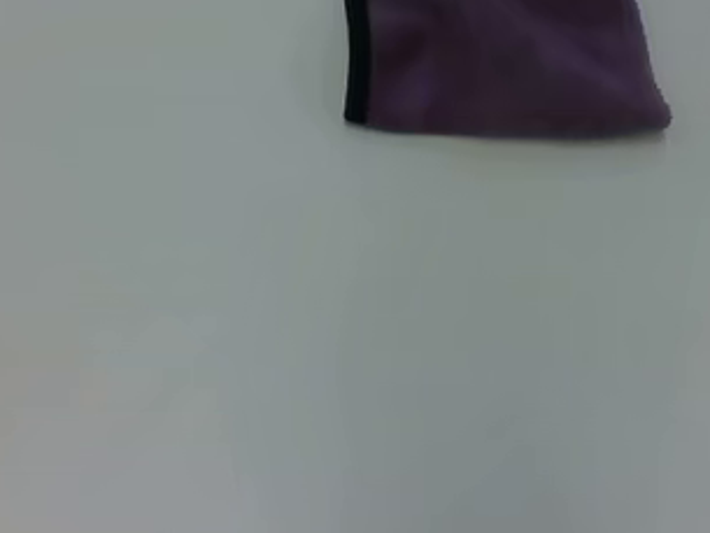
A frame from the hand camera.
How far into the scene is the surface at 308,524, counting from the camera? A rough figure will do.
Roughly 491 mm from the viewpoint.
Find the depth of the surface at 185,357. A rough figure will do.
I'd say 516 mm.
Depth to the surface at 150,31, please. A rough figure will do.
I'd estimate 578 mm.
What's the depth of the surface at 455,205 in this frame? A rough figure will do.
The camera is 548 mm from the surface at 455,205.
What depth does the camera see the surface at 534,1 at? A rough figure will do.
Estimated at 580 mm.
